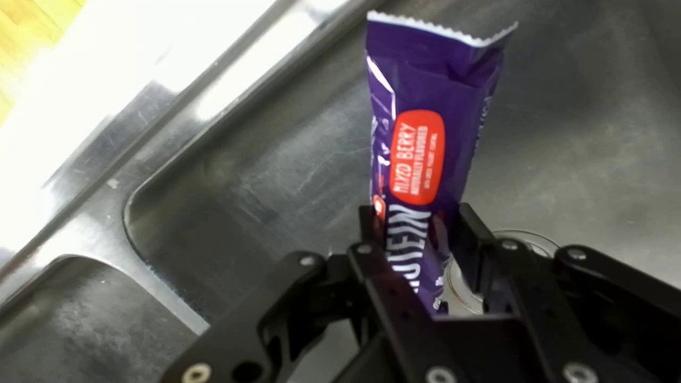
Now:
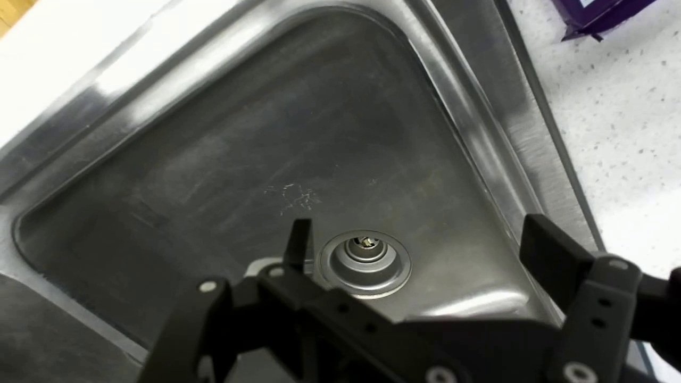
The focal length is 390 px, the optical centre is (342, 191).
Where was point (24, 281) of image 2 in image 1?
[130, 274]
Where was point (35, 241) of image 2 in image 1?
[144, 226]
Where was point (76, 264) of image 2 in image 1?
[183, 258]
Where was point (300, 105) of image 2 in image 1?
hidden
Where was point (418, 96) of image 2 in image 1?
[623, 32]
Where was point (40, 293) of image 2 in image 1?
[146, 290]
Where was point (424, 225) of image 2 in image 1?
[598, 224]
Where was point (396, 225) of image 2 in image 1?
[557, 223]
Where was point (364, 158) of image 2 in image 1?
[524, 132]
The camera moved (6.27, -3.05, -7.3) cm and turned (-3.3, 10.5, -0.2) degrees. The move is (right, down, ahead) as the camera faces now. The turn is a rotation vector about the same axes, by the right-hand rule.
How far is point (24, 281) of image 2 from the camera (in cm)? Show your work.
Match in image 1: (130, 274)
Lens distortion: small
With the camera's turn undone = (130, 274) rotated by (3.3, -10.5, 0.2) degrees = (29, 259)
Parallax in y = 259 - 281 = -22 px
Pixels from centre = 259 - 191 = 68 px
Depth = (focal length * move down - pixels from centre * move ahead) / parallax = (390 * (-3.05) - 68 * (-7.3)) / (-22) = (-1189.5 - (-496.4)) / (-22) = -693.1 / (-22) = 31.5 cm
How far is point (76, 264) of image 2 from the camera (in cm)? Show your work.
Match in image 1: (183, 258)
Lens distortion: small
With the camera's turn undone = (183, 258) rotated by (3.3, -10.5, 0.2) degrees = (93, 240)
Parallax in y = 240 - 264 = -24 px
Pixels from centre = 240 - 191 = 49 px
Depth = (focal length * move down - pixels from centre * move ahead) / parallax = (390 * (-3.05) - 49 * (-7.3)) / (-24) = (-1189.5 - (-357.7)) / (-24) = -831.8 / (-24) = 34.7 cm
